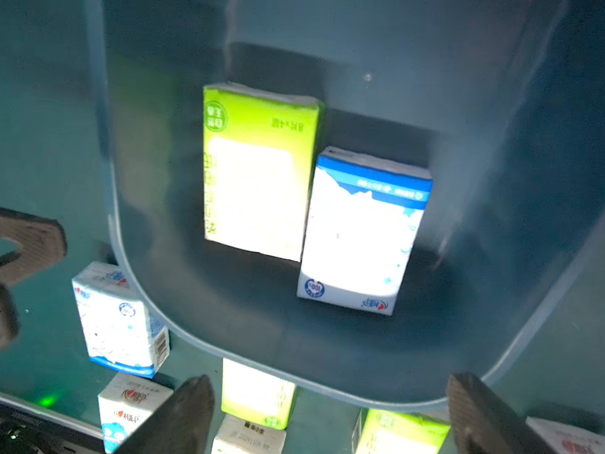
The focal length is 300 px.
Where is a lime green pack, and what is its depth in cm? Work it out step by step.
Pixel: (259, 125)
Opposite edges: (240, 248), (265, 91)
Span in pixels = sqrt((265 - 240)^2 + (248 - 91)^2) = 159 px
True span: about 7.1 cm
Distance from the camera = focal length * true span / span in pixels = 300 * 7.1 / 159 = 13.4 cm
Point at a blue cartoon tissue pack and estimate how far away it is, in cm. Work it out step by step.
Pixel: (371, 193)
Opposite edges: (307, 220), (413, 244)
Span in pixels = sqrt((413 - 307)^2 + (244 - 220)^2) = 109 px
True span: about 5.2 cm
Distance from the camera = focal length * true span / span in pixels = 300 * 5.2 / 109 = 14.3 cm
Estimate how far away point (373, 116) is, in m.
0.149
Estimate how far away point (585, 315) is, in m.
0.173
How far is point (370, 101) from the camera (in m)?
0.147
